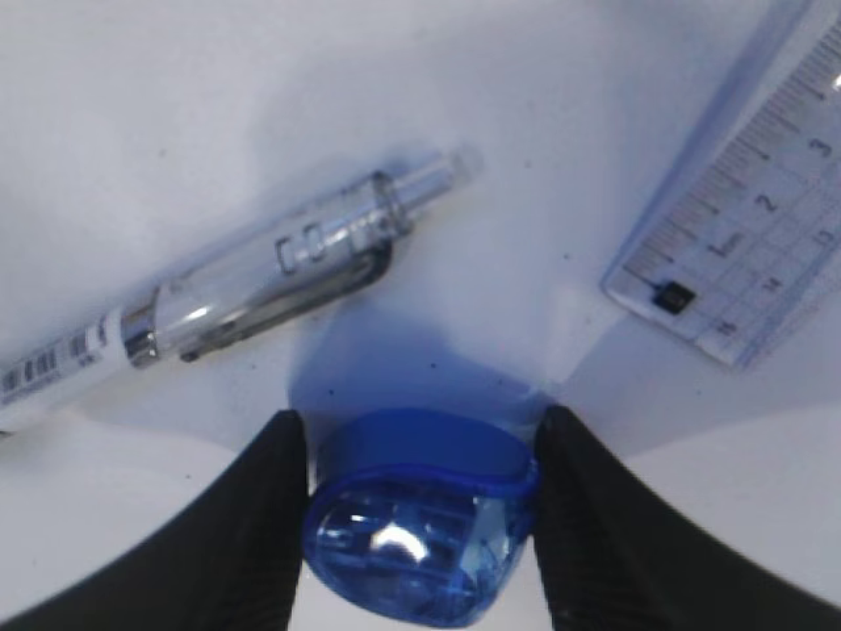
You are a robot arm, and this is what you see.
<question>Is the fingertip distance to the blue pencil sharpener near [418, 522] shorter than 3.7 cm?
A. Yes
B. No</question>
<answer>A. Yes</answer>
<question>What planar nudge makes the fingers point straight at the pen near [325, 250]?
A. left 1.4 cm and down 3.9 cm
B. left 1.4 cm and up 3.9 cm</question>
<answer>B. left 1.4 cm and up 3.9 cm</answer>
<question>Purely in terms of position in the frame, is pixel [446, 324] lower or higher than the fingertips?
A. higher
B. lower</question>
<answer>A. higher</answer>
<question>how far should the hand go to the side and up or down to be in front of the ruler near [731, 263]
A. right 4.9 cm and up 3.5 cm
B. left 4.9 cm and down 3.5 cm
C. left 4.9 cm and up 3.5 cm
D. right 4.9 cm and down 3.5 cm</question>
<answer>A. right 4.9 cm and up 3.5 cm</answer>
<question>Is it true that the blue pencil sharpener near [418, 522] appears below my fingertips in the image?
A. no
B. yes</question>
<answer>B. yes</answer>
